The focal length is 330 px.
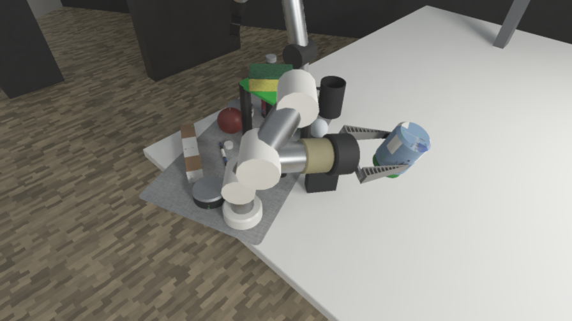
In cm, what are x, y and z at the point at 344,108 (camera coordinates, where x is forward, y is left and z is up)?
(110.3, -19.6, 17.5)

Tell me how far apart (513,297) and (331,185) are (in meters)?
0.428

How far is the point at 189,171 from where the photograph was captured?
80.5cm

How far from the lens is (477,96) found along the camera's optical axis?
1.189m

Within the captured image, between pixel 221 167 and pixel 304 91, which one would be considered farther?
pixel 221 167

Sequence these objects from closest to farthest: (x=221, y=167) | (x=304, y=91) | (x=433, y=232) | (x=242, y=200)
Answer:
(x=304, y=91) < (x=242, y=200) < (x=433, y=232) < (x=221, y=167)

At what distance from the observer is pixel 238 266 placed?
1.375 metres

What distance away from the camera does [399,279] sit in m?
0.661

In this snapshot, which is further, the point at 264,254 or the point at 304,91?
the point at 264,254

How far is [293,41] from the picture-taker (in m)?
1.038

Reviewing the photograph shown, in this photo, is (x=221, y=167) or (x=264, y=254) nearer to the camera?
(x=264, y=254)

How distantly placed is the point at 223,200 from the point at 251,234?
10.9 cm

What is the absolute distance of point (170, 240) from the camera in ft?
4.777

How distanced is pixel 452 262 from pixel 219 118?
2.245 ft

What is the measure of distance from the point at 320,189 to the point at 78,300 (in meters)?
1.082

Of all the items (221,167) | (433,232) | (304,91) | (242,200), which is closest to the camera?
(304,91)

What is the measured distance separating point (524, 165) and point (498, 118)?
229 mm

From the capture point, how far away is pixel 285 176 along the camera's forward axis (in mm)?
860

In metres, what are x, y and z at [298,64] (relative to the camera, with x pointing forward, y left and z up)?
(1.057, -0.040, 0.309)

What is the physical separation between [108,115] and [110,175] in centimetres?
57.6

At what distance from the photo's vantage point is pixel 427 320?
1.982ft

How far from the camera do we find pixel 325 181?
31.44 inches

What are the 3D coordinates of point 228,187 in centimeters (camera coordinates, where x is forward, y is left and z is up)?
(64.6, 11.4, -5.3)
